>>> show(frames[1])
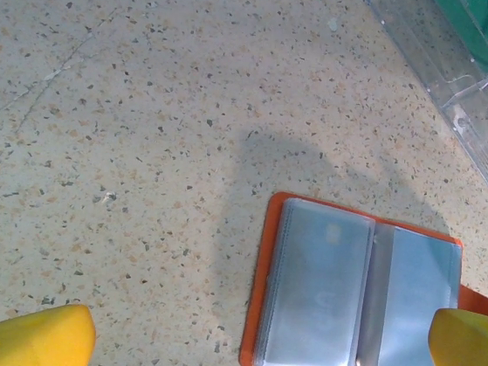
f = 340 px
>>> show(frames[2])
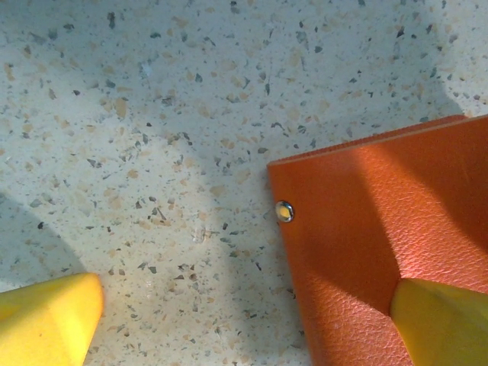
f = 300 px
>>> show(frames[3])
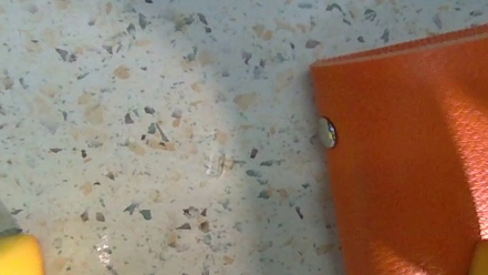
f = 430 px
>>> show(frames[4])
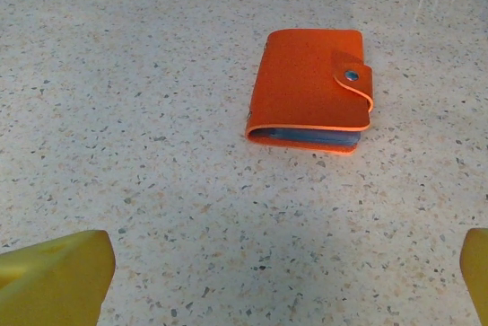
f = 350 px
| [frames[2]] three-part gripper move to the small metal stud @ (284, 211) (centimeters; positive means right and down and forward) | 1.0, -2.7, 0.4 |
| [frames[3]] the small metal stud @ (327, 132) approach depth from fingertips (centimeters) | 0.8 |
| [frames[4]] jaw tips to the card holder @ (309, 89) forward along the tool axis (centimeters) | 15.0 |
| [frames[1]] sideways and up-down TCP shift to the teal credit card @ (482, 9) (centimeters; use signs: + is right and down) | 15.2, -8.5 |
